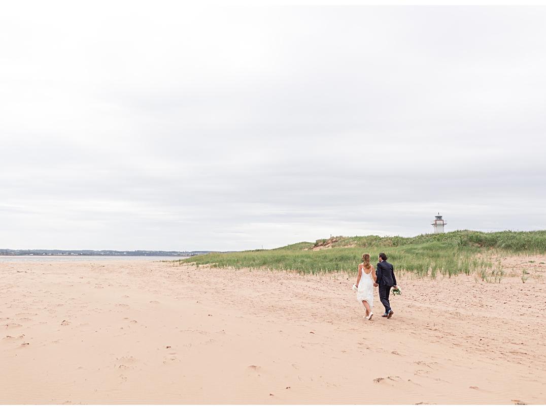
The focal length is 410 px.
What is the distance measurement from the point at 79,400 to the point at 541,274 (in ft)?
64.3

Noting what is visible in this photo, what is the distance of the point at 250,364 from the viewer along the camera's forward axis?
249 inches

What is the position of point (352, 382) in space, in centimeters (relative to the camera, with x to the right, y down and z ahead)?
(110, 246, 568)

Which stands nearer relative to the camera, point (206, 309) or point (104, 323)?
point (104, 323)

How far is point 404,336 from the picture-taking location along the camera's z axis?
870 centimetres

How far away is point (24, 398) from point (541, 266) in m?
21.8

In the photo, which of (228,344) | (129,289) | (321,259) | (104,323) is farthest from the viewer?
(321,259)

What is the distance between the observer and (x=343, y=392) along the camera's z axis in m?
5.37

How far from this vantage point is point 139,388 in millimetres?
5409

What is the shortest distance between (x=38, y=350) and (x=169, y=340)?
83.3 inches

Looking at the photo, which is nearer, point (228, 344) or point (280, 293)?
point (228, 344)

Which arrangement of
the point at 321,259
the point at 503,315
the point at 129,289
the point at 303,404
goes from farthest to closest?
the point at 321,259 > the point at 129,289 > the point at 503,315 > the point at 303,404

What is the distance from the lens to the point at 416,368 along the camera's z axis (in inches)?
248

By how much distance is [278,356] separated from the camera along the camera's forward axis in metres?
6.77

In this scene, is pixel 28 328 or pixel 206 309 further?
pixel 206 309

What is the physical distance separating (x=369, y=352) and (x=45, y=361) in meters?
5.23

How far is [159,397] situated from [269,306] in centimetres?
734

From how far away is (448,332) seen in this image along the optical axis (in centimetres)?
920

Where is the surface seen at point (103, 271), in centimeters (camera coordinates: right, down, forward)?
(-1087, 424, 2651)

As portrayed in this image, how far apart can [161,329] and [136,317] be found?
1372mm

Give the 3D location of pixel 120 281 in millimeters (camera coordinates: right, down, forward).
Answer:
(-6820, 3440, 18496)

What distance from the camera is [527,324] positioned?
9984mm

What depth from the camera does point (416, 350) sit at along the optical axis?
7.48 meters
